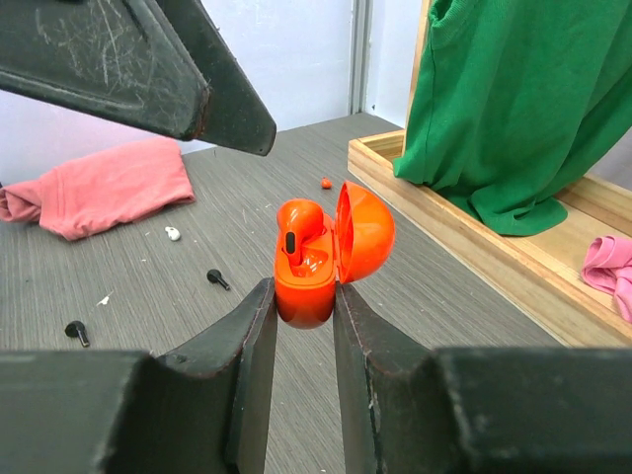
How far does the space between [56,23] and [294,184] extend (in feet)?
1.734

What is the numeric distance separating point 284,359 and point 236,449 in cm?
28.5

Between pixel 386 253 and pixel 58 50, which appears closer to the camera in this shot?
pixel 58 50

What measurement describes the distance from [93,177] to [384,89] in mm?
609

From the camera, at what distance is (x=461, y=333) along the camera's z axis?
0.370 m

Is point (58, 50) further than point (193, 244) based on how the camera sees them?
No

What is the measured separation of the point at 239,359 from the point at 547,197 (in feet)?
1.864

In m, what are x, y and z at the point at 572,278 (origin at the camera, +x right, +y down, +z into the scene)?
(0.287, 0.041, 0.422)

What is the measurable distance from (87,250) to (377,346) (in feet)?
1.610

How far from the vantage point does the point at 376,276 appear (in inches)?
17.18

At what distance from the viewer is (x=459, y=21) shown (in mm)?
337

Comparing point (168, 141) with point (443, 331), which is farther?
point (168, 141)

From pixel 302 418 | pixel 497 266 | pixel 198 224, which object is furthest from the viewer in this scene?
pixel 198 224

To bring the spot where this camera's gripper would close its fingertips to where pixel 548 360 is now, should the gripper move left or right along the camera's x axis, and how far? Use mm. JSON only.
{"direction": "right", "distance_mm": 23}

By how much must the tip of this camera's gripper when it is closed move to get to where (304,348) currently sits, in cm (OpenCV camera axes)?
(-0.3, 8.0, 20.8)

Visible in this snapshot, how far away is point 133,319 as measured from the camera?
1.269ft

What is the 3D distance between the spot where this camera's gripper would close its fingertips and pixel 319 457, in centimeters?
19.0

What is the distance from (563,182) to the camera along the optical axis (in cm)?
48.9

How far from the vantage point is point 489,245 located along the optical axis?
1.332 feet

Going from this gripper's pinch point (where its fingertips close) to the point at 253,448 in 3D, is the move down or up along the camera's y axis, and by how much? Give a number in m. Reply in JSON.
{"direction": "down", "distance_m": 0.031}

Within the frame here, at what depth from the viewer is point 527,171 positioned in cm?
46.9

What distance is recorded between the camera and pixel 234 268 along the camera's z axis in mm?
448

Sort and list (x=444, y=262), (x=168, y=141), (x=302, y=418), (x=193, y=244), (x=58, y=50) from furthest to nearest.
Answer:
(x=168, y=141)
(x=193, y=244)
(x=444, y=262)
(x=302, y=418)
(x=58, y=50)

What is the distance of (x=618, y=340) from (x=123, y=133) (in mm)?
749

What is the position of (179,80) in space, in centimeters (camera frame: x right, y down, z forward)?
(-2.9, -3.5, 8.4)

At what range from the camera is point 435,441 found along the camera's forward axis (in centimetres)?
3.7

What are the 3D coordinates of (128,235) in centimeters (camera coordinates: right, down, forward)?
(-23.6, -0.8, 50.2)
